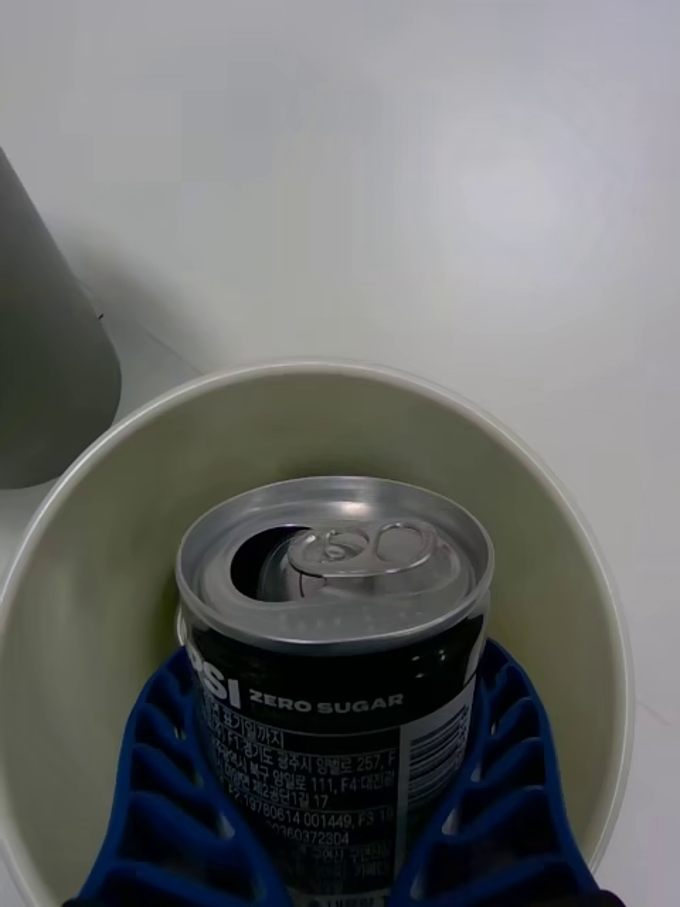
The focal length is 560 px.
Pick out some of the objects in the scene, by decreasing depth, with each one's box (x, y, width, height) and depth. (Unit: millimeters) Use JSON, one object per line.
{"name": "gray cylinder", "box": [0, 150, 120, 338], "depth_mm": 320}
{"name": "white round bin", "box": [0, 363, 633, 544], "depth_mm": 227}

